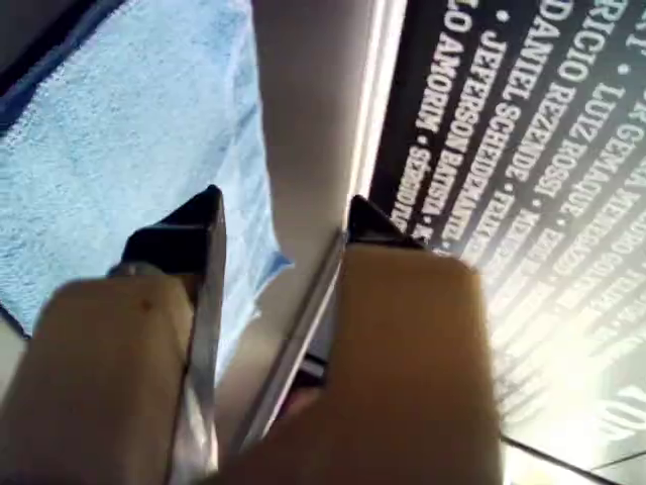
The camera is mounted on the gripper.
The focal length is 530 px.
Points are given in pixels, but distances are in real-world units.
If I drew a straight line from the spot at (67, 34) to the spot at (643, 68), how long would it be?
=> around 56.1 centimetres
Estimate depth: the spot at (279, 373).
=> around 75.9 centimetres
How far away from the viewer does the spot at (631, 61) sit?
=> around 51.5 centimetres
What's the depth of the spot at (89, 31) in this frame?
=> around 13.7 centimetres
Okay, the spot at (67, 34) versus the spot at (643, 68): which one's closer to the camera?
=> the spot at (67, 34)
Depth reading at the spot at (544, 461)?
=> around 123.4 centimetres
